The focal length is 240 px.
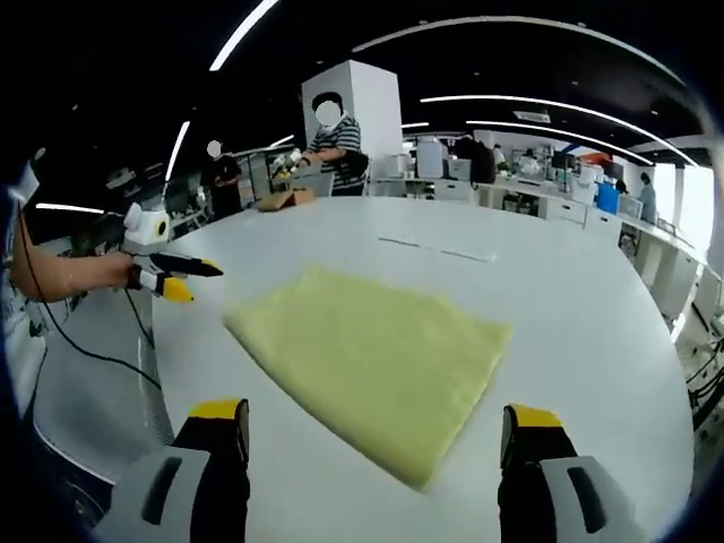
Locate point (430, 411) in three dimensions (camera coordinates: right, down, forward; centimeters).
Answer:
(5.1, 10.1, 18.7)

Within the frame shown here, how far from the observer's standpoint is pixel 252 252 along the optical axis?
631 millimetres

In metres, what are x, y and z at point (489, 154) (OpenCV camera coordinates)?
(1.128, -1.347, 1.823)

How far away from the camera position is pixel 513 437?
0.067 meters

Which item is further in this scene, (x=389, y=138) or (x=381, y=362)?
(x=389, y=138)

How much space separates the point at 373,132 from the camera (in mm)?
2732

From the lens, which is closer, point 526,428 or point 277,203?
point 526,428

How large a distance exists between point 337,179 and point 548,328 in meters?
1.615

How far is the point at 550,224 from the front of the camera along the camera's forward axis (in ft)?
2.320

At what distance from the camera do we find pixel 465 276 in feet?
1.327

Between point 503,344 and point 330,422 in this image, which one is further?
point 503,344

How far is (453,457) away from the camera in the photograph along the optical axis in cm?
14.8

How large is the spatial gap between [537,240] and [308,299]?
622 mm

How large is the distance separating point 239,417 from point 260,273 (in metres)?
0.463

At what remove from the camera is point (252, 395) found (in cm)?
21.9

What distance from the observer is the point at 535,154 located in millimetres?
3842

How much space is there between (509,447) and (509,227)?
75.2 centimetres
